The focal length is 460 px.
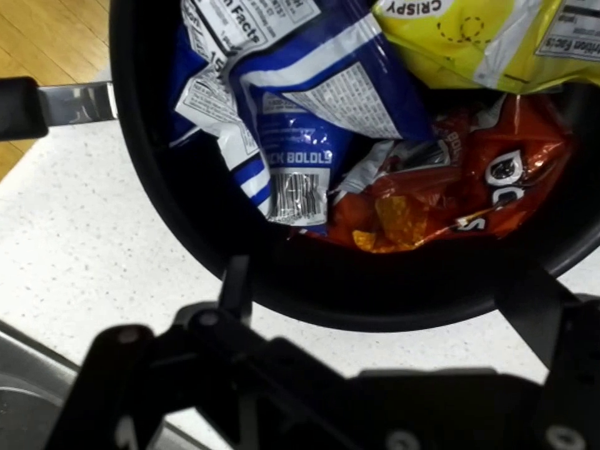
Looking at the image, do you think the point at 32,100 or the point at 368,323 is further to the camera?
the point at 368,323

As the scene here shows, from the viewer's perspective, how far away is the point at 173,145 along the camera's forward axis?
9.38 inches

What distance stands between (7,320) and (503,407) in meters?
0.34

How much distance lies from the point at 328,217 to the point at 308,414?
0.17 metres

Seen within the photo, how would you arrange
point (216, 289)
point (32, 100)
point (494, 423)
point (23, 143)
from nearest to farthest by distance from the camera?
1. point (494, 423)
2. point (32, 100)
3. point (216, 289)
4. point (23, 143)

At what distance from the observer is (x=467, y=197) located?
0.24m

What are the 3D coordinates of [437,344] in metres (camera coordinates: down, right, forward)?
(0.093, 0.107, 0.359)

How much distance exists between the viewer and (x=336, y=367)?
362 mm

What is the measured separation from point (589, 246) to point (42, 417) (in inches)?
15.96

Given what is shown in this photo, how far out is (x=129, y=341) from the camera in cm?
10.3

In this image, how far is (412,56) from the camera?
7.33 inches

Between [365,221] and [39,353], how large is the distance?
261mm

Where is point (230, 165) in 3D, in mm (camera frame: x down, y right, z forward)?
(-30, -36, 231)

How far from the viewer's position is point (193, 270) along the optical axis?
1.027 feet

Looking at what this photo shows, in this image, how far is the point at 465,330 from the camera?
14.00 inches

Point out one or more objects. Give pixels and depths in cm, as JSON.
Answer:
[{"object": "blue-and-white snack bag", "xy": [315, 93], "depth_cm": 18.1}, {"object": "yellow bag", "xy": [466, 49], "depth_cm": 18.1}, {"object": "red-orange chip bag", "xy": [527, 169], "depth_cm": 23.2}]

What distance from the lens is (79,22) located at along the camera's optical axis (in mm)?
1004

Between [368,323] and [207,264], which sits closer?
[207,264]
